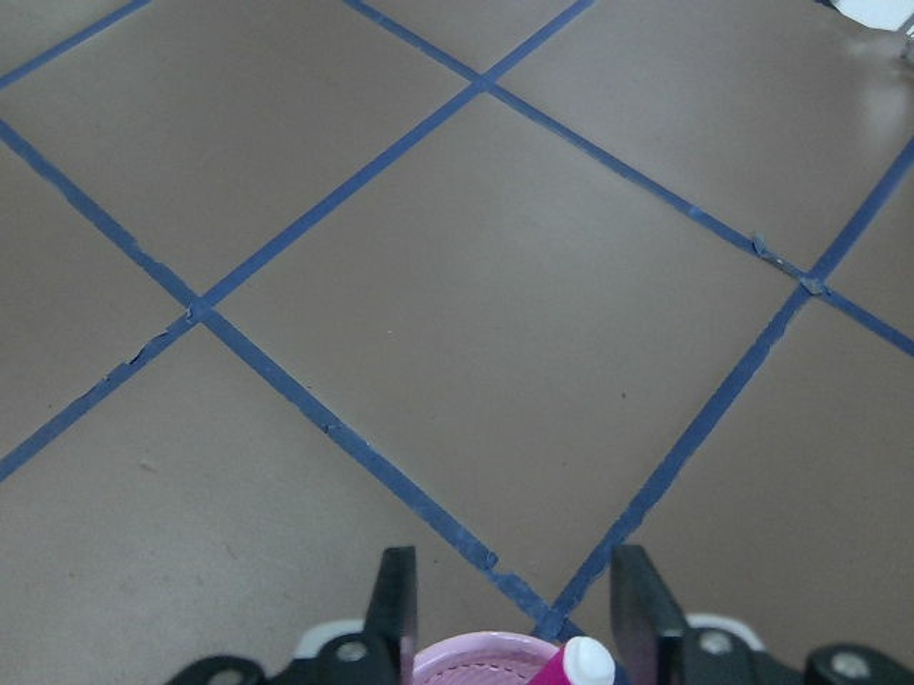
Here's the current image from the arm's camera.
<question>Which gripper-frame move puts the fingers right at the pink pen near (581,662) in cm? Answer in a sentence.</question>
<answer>Travel 2.0 cm to the right, 3.0 cm down and 1.5 cm forward.</answer>
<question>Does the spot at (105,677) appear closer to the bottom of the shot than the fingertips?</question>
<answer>Yes.</answer>
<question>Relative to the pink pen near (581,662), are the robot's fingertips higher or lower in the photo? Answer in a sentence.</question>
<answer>In the photo, the robot's fingertips appear higher than the pink pen near (581,662).</answer>
